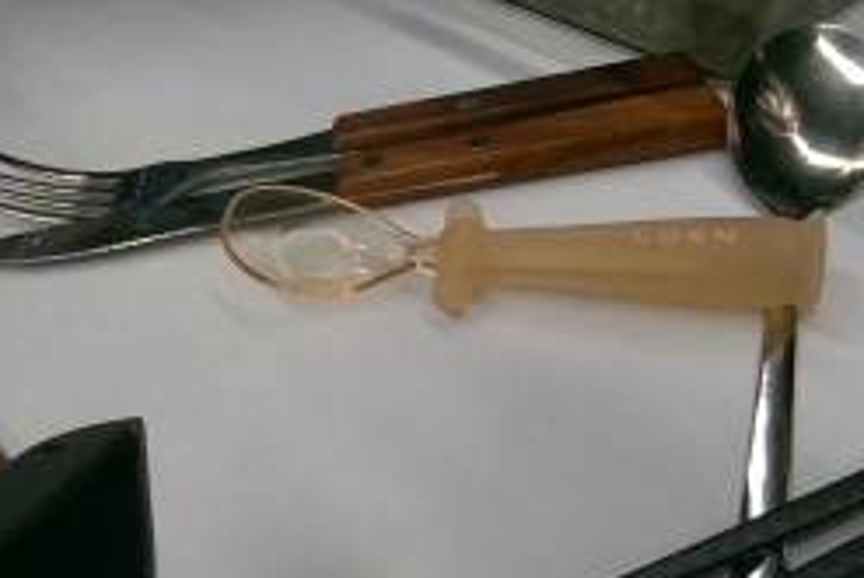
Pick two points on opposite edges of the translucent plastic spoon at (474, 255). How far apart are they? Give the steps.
Physical size ≈ 13.7 cm
Opposite edges: (224, 242), (821, 274)
Size in the image = √((821 - 224)² + (274 - 242)²) = 598 px
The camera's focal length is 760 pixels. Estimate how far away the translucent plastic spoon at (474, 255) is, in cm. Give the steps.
Distance from the camera = focal length × physical size / size in the image = 760 × 13.7 / 598 = 17.4 cm
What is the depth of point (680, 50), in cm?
20.1
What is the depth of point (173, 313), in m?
0.182
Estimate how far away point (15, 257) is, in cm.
19.8
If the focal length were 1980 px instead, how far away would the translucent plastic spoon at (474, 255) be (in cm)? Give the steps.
Distance from the camera = focal length × physical size / size in the image = 1980 × 13.7 / 598 = 45.4 cm
